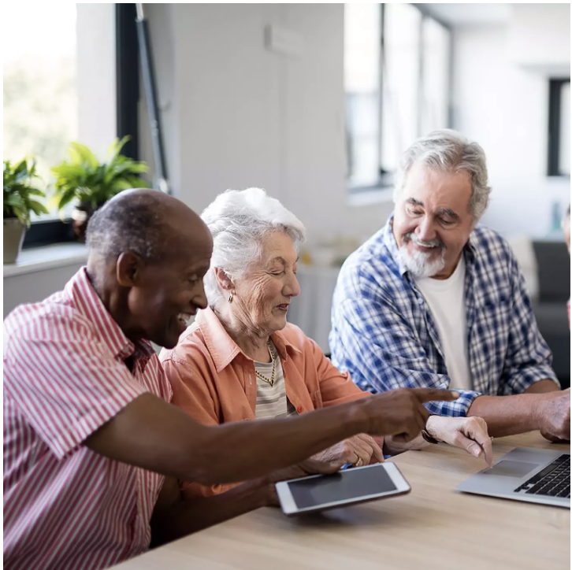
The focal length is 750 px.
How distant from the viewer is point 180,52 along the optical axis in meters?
3.55

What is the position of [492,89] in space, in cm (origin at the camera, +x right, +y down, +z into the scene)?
(211, -199, 769)

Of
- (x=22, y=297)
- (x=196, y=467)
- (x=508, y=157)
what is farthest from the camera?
(x=508, y=157)

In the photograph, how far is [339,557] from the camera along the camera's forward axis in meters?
1.04

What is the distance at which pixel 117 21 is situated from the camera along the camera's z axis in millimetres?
3373

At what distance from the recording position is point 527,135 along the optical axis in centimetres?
754

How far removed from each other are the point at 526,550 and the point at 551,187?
22.8 ft

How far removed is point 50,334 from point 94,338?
0.24 feet

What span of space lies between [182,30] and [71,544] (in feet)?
9.42

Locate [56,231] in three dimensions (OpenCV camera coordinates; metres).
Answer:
(-0.95, -0.22, 3.13)

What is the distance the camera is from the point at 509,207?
25.2 ft

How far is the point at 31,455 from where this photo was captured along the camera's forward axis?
43.6 inches

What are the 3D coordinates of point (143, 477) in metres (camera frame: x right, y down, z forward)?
(-0.24, 0.32, 1.24)

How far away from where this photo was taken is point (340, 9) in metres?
5.09

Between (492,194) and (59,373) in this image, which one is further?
(492,194)

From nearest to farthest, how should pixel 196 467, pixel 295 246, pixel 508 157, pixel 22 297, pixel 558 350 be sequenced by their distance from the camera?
pixel 196 467
pixel 295 246
pixel 22 297
pixel 558 350
pixel 508 157

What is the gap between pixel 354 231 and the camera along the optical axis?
5.60m

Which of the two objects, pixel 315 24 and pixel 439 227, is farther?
pixel 315 24

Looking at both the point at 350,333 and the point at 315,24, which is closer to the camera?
the point at 350,333

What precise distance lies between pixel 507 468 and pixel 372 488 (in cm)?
35

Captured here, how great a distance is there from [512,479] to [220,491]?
534mm

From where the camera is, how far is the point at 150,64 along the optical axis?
3.28 meters

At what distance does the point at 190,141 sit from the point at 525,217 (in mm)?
4869
